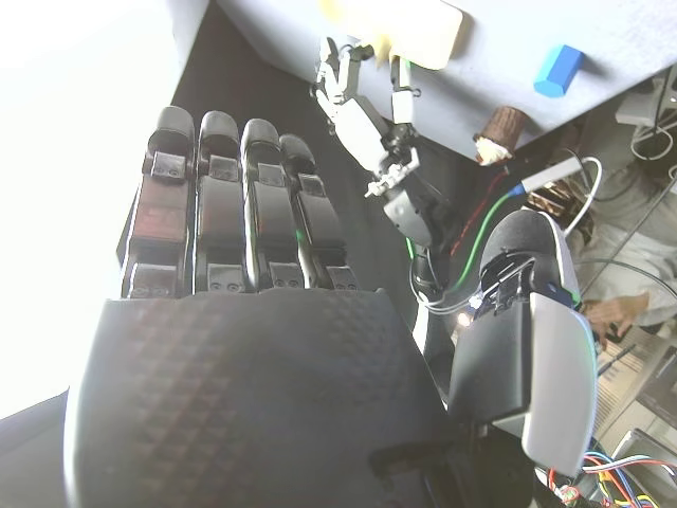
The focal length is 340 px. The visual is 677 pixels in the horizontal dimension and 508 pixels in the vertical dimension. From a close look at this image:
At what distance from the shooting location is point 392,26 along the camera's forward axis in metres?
0.38

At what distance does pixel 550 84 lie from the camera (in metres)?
0.30

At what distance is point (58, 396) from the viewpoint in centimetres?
59.8

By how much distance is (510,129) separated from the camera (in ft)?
1.51
